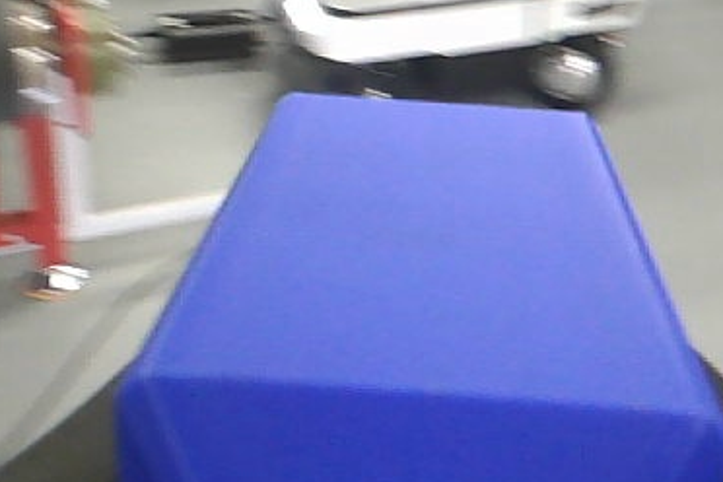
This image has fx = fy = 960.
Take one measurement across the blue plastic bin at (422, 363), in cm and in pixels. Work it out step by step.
Real span: about 4.8 cm
Edges: (133, 363), (700, 363)
Span in the image = 700 - 133 = 567 px
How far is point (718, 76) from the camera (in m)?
2.359
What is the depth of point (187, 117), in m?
2.014
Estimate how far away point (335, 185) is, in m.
0.106
